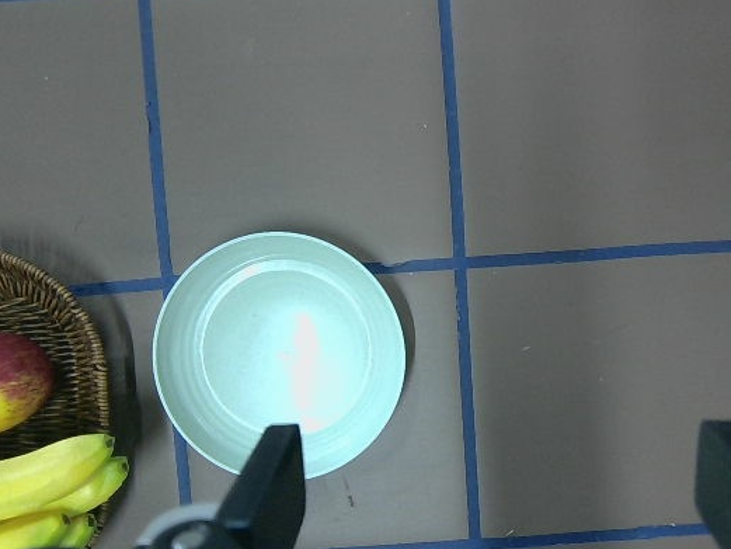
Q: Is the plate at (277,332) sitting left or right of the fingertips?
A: left
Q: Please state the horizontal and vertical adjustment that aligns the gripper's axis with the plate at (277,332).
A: left 16.1 cm; down 8.1 cm
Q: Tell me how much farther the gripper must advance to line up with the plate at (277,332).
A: roughly 35.9 cm
